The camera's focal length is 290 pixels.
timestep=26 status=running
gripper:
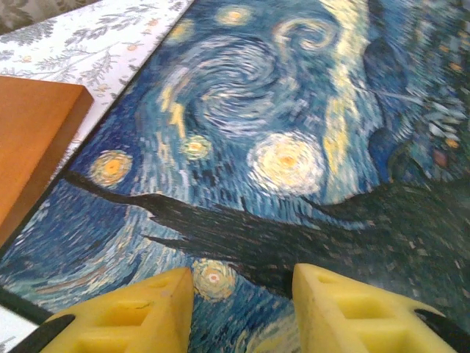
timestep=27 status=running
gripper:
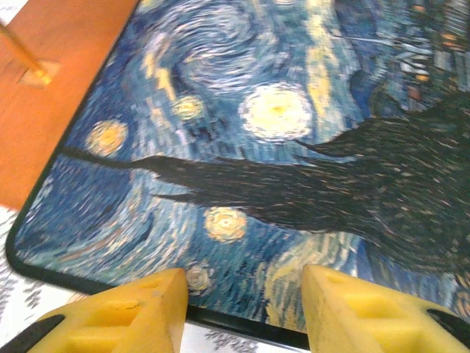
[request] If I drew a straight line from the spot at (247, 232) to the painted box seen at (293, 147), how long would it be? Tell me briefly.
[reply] Straight line: 4.3cm.
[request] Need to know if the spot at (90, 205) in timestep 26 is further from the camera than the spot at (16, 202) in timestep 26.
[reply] nope
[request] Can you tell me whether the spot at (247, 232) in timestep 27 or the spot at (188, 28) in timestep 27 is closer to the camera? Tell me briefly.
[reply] The closer one is the spot at (247, 232) in timestep 27.
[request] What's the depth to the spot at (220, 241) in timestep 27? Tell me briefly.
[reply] Maybe 11.0cm.
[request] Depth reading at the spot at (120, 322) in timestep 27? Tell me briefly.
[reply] 7.3cm from the camera.
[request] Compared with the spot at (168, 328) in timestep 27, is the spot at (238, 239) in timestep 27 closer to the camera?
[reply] nope
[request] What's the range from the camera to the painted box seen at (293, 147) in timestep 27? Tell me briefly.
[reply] It's roughly 12.6cm from the lens.
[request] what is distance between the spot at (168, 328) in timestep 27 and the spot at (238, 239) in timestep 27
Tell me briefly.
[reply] Just about 4.3cm.
